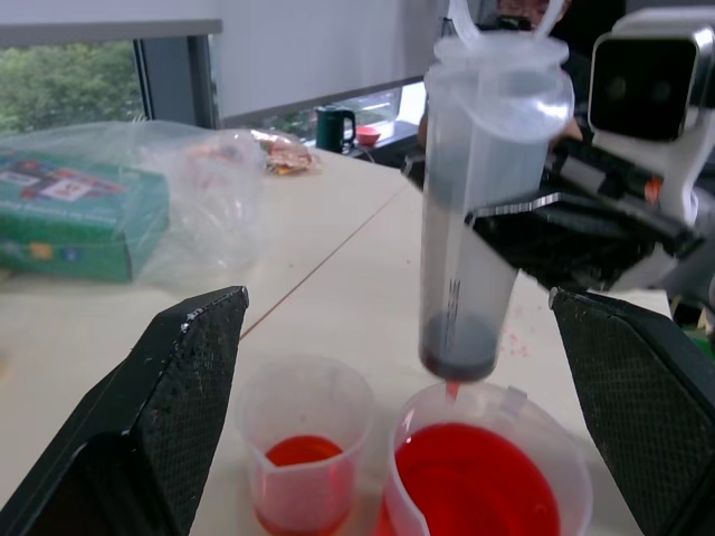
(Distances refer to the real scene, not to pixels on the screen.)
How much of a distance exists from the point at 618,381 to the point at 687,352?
0.01 meters

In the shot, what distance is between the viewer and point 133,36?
2.641ft

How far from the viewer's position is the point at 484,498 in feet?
0.80

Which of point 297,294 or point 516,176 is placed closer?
point 516,176

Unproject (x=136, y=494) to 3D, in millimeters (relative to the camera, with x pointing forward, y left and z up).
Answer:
(60, 29, -31)

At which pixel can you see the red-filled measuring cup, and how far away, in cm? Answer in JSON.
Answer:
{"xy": [486, 491], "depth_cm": 24.3}

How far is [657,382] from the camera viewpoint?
6.5 centimetres

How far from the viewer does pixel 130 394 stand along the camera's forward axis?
0.06 metres

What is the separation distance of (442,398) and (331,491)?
79 mm

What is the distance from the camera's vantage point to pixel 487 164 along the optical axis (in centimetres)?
13.7

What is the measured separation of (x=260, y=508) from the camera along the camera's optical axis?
0.826 feet

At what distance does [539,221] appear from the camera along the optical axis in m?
0.14

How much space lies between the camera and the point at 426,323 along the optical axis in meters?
0.18

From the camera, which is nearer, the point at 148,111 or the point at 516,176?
the point at 516,176

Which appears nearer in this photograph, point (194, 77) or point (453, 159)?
point (453, 159)

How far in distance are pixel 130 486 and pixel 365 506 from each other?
24.8 centimetres

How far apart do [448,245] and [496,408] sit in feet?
0.42

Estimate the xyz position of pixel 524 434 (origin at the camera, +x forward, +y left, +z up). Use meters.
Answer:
(0.231, -0.091, -0.089)
